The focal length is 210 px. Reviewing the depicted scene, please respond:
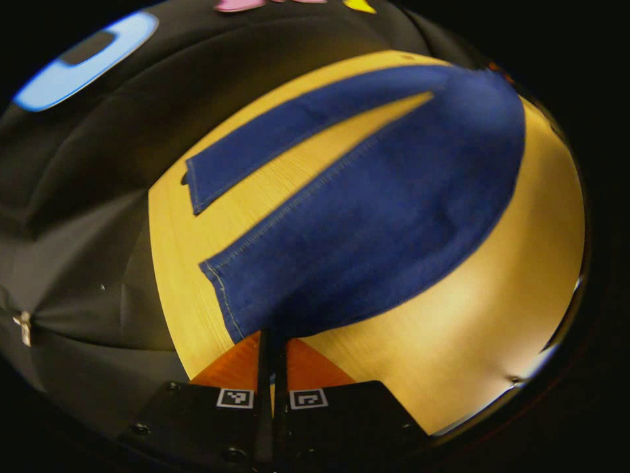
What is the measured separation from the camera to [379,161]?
0.641 feet

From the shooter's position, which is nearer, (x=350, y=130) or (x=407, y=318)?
(x=407, y=318)

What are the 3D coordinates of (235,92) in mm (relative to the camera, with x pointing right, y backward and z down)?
(-153, -339, -366)

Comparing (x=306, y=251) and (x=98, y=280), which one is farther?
(x=98, y=280)

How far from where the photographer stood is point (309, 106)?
285 mm

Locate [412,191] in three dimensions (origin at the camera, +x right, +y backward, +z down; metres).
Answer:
(0.090, -0.172, -0.045)

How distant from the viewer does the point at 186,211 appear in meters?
0.277

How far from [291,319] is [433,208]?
0.159 metres

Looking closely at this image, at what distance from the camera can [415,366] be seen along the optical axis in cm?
11.7

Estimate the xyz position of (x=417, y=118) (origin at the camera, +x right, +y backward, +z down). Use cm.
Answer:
(14.0, -20.5, -16.6)

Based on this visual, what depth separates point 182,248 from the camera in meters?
0.246

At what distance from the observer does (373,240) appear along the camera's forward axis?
167 millimetres

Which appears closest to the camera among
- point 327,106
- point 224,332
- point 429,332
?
point 429,332

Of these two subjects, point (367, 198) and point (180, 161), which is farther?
point (180, 161)

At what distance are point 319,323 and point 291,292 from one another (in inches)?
1.47

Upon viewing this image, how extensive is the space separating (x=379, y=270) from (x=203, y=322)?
0.187 meters

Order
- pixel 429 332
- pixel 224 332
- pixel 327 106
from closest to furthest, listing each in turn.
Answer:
pixel 429 332 → pixel 224 332 → pixel 327 106

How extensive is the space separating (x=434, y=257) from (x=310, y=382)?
128mm

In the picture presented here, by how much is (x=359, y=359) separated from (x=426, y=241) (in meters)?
0.115

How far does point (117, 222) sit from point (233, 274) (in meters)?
0.388

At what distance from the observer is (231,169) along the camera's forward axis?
27.4 centimetres

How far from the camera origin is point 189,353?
17.3 cm

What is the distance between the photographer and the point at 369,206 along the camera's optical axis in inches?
7.06
